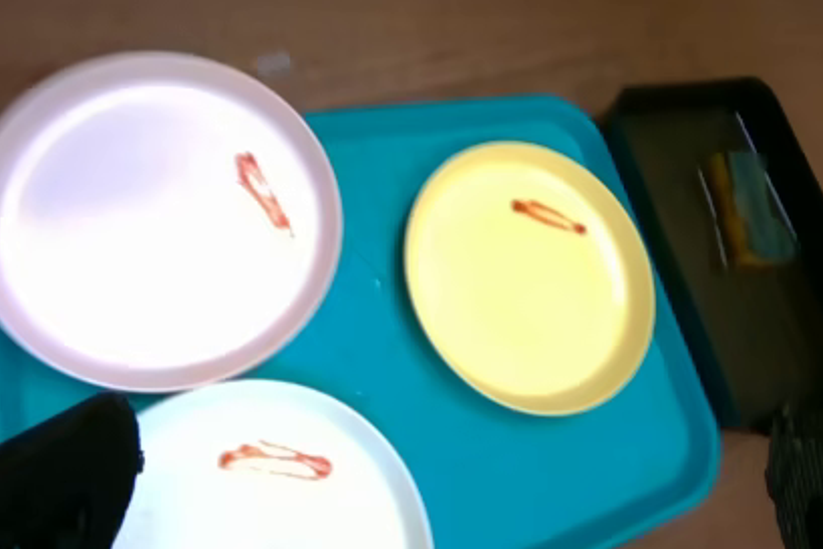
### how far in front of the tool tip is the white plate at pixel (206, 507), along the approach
15.2 cm

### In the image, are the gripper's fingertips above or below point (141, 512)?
Above

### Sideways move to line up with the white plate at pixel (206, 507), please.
Left by 12.4 cm

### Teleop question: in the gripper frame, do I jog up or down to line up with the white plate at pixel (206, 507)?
Down

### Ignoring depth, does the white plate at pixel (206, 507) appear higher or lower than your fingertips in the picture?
Lower

